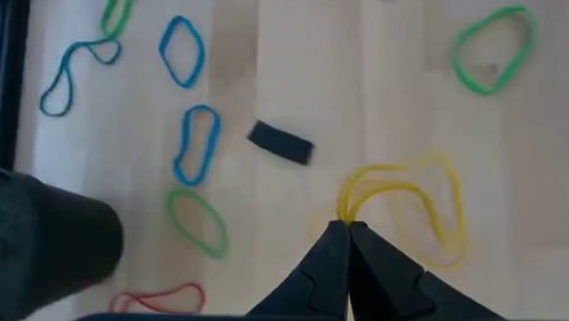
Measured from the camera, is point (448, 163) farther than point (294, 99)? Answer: nope
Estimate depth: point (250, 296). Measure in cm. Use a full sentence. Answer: The camera depth at point (250, 296) is 29.7 centimeters.
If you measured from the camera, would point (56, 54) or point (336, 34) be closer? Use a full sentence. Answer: Between point (56, 54) and point (336, 34), the one that comes first in depth is point (336, 34).
